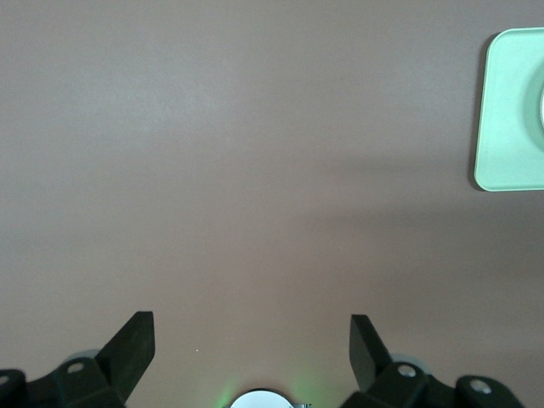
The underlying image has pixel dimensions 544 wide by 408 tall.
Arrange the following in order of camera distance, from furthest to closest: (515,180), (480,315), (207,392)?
(207,392) → (480,315) → (515,180)

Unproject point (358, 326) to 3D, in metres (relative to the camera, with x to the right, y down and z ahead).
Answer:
(0.036, 0.051, 0.136)

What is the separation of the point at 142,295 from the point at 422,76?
65.6cm

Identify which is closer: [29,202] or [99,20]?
[99,20]

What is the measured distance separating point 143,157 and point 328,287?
425mm

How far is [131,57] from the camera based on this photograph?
0.56m

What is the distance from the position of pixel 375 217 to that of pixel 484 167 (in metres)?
0.21

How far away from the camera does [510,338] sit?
671mm

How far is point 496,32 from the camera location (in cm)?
54.4

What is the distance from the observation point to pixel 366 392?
0.09 metres

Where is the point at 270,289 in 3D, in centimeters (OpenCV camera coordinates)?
(-0.3, 16.7, 65.3)

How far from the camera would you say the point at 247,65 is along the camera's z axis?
22.08 inches

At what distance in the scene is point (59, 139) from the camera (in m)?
0.59

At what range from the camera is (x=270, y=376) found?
699 mm

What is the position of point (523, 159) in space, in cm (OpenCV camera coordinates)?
(44.9, -8.0, 58.8)

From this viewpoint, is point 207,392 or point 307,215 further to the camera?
point 207,392

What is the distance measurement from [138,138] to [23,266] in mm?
352

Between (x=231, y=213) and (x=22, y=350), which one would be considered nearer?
(x=231, y=213)

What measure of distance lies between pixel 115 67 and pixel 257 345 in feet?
1.93

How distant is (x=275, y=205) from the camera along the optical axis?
24.22 inches

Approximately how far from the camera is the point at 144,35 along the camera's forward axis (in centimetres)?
55.2

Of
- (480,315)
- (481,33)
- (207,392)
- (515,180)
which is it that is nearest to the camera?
(481,33)

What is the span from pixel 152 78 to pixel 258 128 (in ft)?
0.65
